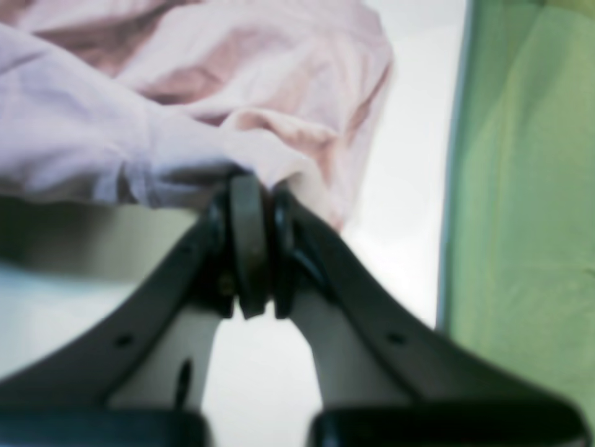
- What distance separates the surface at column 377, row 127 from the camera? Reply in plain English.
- About 0.280 m.
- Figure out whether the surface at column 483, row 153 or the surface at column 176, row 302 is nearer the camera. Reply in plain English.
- The surface at column 176, row 302.
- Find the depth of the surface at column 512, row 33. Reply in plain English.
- 0.309 m or so.
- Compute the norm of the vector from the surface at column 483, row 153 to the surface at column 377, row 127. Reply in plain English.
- Approximately 0.090 m.
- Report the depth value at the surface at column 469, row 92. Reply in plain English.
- It's about 0.297 m away.
